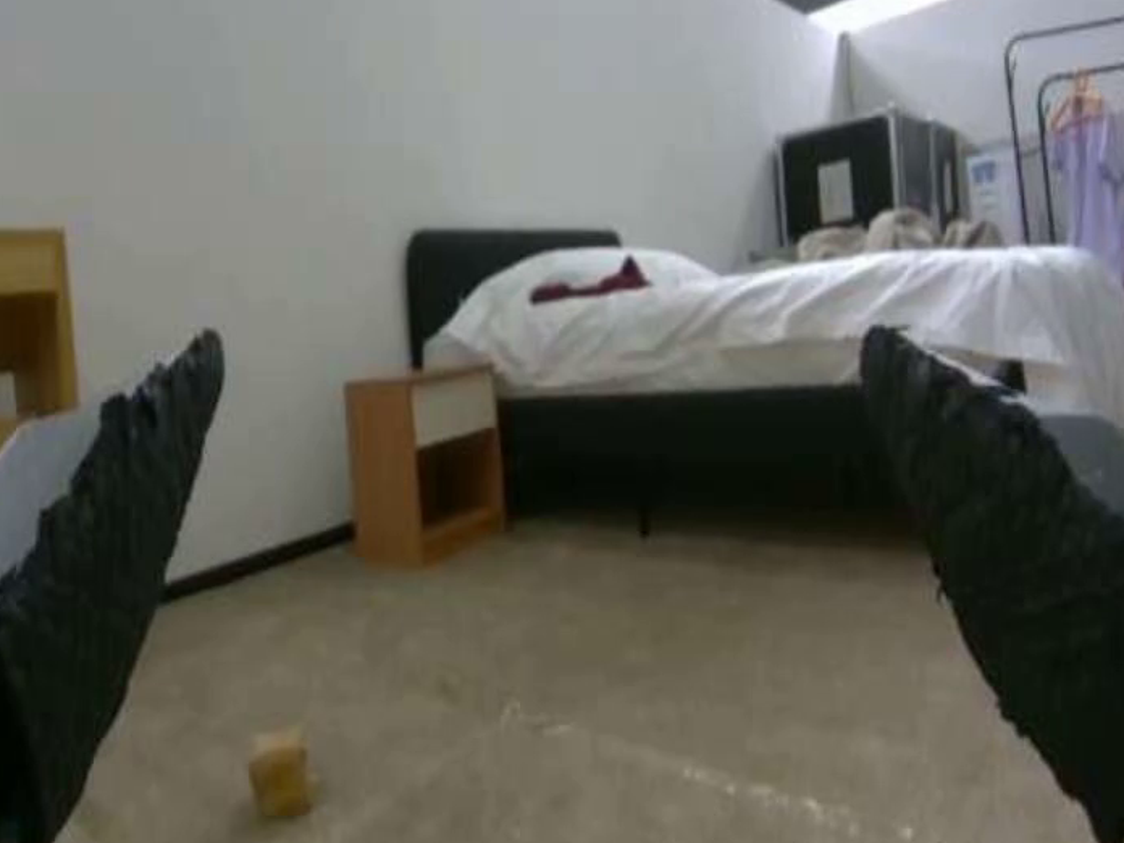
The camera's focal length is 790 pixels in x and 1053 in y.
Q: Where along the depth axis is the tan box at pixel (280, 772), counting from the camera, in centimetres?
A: approximately 116.8cm
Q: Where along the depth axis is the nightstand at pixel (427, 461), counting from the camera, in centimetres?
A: approximately 248.8cm
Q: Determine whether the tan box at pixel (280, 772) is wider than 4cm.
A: yes
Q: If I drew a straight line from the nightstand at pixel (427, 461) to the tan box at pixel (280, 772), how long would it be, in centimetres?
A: approximately 134.6cm
